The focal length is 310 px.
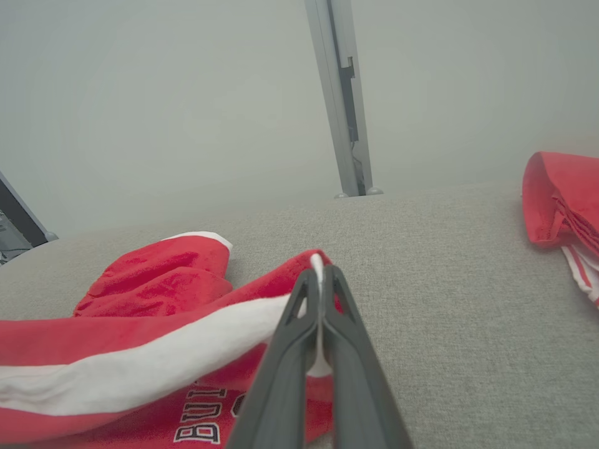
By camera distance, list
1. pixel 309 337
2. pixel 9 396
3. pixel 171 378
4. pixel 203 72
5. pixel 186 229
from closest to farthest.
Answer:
pixel 309 337 → pixel 171 378 → pixel 9 396 → pixel 186 229 → pixel 203 72

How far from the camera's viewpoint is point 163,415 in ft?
0.50

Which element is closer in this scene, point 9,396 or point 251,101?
point 9,396

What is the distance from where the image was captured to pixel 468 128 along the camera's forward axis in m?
0.57

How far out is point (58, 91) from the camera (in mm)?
727

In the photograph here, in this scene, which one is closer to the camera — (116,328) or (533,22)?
(116,328)

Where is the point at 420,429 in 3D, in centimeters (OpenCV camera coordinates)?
(6.1, 10.3, 14.3)

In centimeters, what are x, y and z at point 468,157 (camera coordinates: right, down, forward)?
(33.4, -13.2, 60.1)

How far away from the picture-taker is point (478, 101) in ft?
1.79

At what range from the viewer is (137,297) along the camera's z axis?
0.763ft

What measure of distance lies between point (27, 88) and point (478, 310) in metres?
0.99

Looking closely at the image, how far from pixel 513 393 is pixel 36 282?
1.710ft

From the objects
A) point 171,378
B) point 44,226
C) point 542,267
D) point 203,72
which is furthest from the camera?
point 44,226

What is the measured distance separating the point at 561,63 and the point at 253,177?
23.90 inches

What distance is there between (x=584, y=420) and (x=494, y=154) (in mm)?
566

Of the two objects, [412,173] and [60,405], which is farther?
[412,173]

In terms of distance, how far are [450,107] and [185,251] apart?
532 mm

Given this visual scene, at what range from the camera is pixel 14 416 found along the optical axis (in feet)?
0.52

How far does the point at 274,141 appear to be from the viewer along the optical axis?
676 mm

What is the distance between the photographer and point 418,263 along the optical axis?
24.6cm

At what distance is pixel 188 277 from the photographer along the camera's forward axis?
9.13 inches

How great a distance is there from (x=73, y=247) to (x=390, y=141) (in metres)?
0.58

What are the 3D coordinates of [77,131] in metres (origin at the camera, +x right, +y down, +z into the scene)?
(-0.531, -0.220, 0.773)
